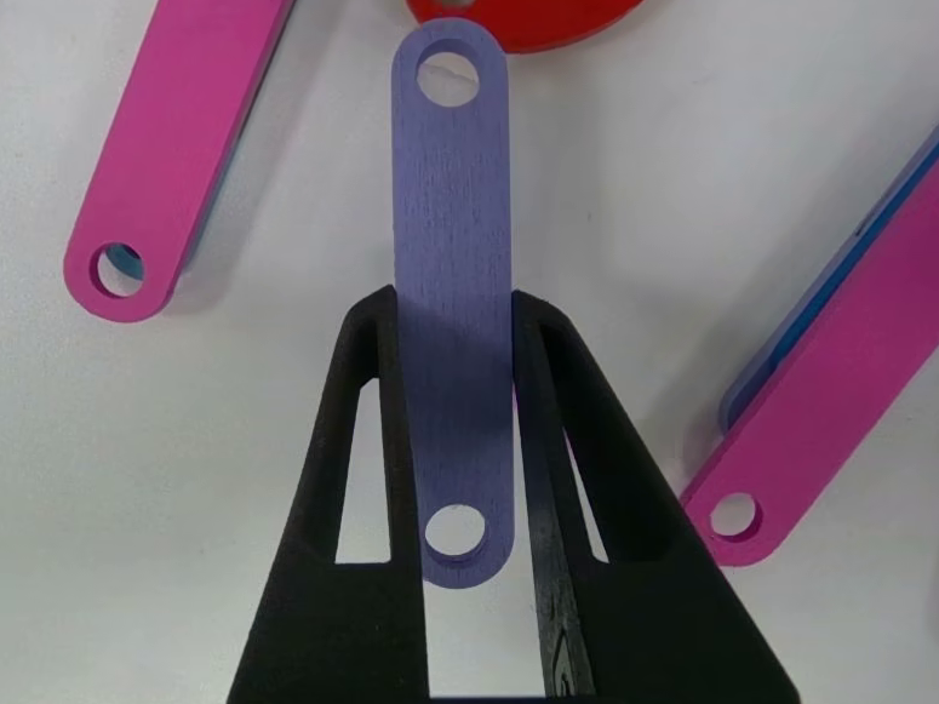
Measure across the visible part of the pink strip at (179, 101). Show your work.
Physical span ≈ 2.1 cm
Edges: (129, 81), (243, 128)
Span in pixels = √((243 - 129)² + (128 - 81)²) = 123 px
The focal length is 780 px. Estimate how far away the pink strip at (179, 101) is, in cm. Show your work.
Depth = focal length · physical span / span in pixels = 780 · 2.1 / 123 = 13.3 cm
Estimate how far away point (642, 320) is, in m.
0.15
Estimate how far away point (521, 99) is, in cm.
14.6
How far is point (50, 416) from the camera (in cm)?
15.3
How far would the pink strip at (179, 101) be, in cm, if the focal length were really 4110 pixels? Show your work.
Depth = focal length · physical span / span in pixels = 4110 · 2.1 / 123 = 70.2 cm
